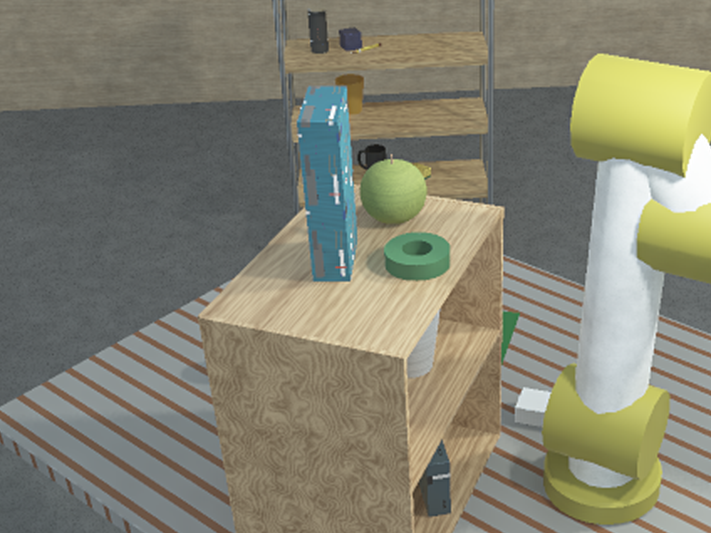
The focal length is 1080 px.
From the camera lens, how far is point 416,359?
1225 mm

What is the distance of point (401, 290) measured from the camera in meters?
1.094

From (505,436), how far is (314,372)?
0.445 metres

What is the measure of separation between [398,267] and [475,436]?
38.4 cm

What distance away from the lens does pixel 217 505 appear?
52.48 inches

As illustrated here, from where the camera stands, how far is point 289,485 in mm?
1146

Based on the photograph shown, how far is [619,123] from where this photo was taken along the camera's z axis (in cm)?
105.8

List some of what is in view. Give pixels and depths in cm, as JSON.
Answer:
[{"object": "box", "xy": [327, 183], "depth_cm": 105.8}]

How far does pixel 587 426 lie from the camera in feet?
3.981

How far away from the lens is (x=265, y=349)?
3.472 feet

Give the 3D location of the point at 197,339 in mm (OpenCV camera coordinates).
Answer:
(-238, 110, 1648)

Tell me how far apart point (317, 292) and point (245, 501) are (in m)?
0.262

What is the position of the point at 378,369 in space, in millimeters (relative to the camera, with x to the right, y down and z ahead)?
(21, 97, 1012)

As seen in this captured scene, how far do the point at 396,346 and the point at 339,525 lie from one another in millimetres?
249

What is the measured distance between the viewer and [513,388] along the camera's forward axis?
4.898 ft
